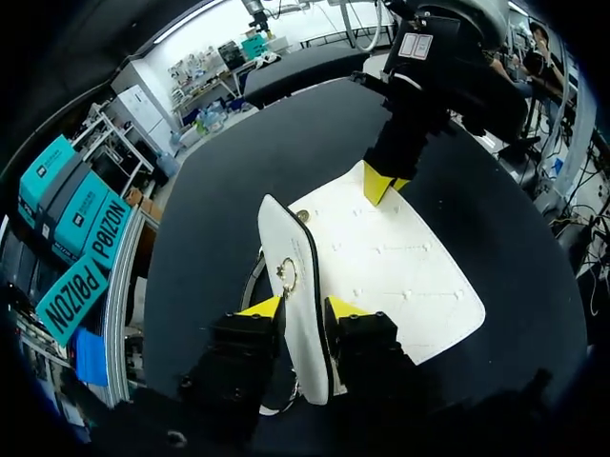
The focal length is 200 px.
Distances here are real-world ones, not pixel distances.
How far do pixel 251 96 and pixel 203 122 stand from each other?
3.210 meters

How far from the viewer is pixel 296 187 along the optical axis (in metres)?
0.313

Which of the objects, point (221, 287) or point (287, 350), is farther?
point (221, 287)

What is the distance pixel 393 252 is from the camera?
0.504 feet

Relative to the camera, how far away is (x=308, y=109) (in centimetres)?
46.6

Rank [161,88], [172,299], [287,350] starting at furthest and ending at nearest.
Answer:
[161,88]
[172,299]
[287,350]

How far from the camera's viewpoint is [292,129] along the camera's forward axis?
0.432 metres

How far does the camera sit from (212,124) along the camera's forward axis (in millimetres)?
3177

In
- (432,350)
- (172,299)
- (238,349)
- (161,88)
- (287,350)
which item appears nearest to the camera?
(238,349)

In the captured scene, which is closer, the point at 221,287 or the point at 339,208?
the point at 339,208

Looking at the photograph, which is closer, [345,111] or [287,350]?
[287,350]

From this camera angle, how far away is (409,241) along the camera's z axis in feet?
0.491

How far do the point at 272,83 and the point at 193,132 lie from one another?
11.390ft

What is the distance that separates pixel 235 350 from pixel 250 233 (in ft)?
0.774

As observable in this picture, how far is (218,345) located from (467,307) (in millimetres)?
158

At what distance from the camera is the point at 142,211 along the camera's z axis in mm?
758

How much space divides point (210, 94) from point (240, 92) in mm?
756

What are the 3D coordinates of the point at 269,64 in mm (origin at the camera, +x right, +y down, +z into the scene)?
(-316, -1457, 1353)

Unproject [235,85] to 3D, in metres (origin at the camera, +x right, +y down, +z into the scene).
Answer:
(-1.478, -3.056, 3.381)

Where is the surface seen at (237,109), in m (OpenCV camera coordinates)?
(-1.349, -2.367, 3.434)

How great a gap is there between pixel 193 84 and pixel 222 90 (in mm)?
867

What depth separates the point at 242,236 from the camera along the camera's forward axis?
0.299m

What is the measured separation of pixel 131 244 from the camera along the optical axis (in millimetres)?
624
